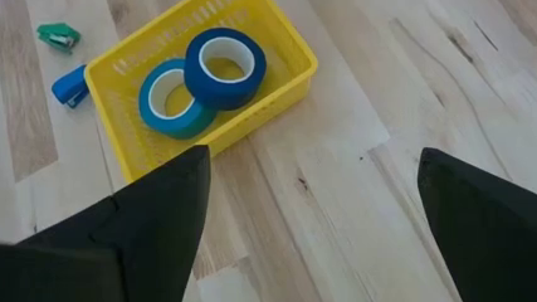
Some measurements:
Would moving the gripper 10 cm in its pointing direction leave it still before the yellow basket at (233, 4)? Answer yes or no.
Yes.

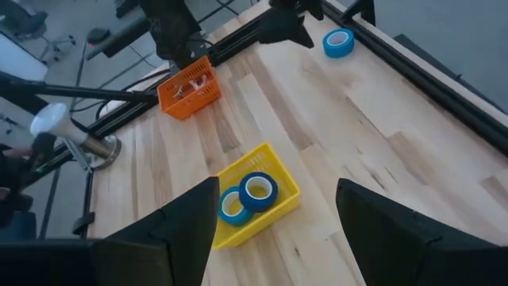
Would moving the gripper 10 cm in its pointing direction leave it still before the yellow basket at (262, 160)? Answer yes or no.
Yes.

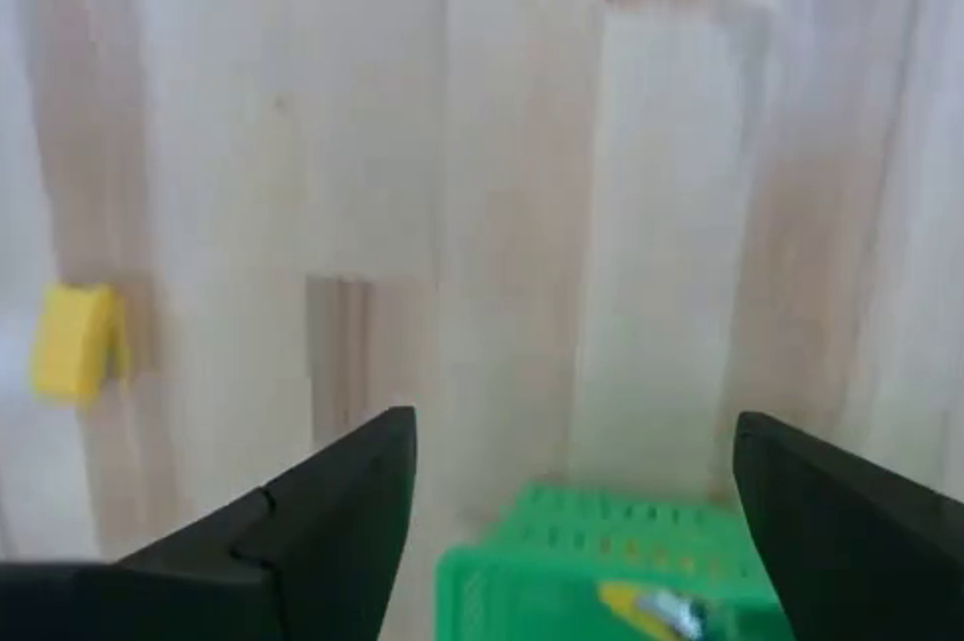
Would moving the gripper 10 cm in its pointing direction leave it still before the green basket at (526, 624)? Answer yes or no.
No.

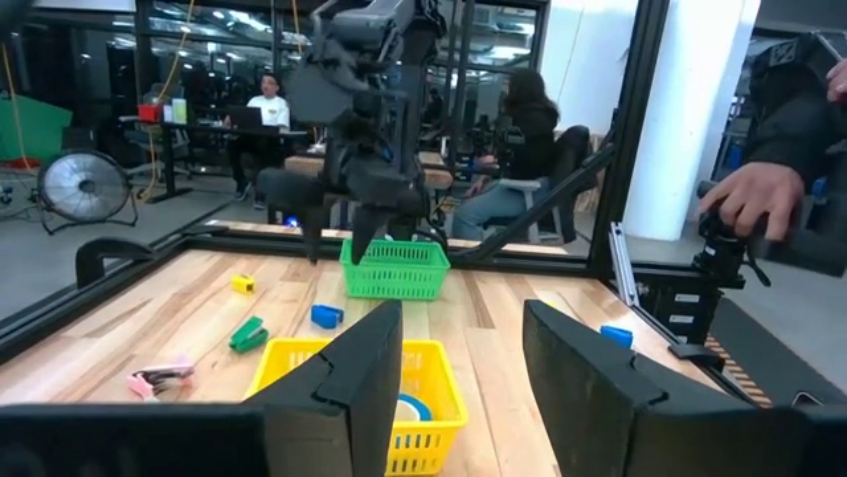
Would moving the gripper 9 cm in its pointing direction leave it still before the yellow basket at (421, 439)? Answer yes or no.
Yes.

